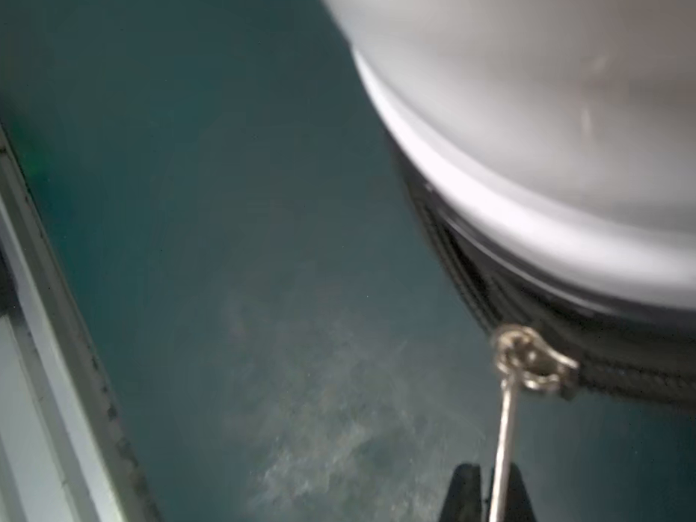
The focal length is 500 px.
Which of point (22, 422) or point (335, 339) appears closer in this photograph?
point (335, 339)

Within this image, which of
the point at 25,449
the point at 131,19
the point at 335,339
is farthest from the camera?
the point at 131,19

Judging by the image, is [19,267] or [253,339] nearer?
[253,339]

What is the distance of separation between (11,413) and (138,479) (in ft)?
0.28

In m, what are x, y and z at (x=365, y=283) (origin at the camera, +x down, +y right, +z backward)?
(0.009, 0.010, -0.230)

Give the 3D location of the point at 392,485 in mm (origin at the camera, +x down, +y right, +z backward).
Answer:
(81, 20, -203)

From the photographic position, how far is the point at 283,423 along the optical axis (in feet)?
0.76

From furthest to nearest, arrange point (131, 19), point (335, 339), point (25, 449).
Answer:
point (131, 19) > point (25, 449) > point (335, 339)

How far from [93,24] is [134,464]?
0.26 meters

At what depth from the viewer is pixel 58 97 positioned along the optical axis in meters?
0.36

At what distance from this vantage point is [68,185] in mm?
331

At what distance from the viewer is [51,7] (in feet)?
1.28

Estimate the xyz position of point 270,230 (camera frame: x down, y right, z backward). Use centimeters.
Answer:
(-1.5, -3.4, -26.1)

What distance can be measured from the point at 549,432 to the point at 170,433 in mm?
168

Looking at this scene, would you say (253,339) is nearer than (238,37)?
Yes

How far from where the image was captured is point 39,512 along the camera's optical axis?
275mm

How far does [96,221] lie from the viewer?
0.31 metres

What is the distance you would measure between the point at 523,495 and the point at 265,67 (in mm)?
260

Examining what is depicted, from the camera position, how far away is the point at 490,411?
0.19 metres

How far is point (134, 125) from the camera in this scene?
32.3 centimetres

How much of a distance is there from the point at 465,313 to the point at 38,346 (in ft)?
0.73

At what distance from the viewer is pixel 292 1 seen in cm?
29.7
